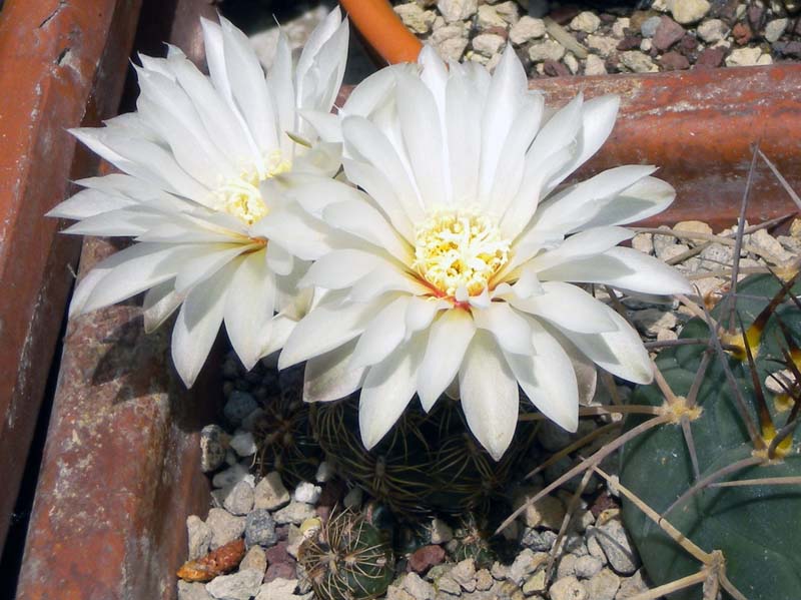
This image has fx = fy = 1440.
Question: How wide is the large white flower @ <475, 252> from the gripper's point of view? Round it.
Answer: around 5 cm

Question: Is the small pebble @ <616, 546> farther from the camera than the pointed white petal @ <622, 271>, or is it the other way around?
Answer: the small pebble

Question: The pointed white petal @ <622, 271> to the small pebble @ <616, 546>, how far? Round it.
Answer: around 6 cm

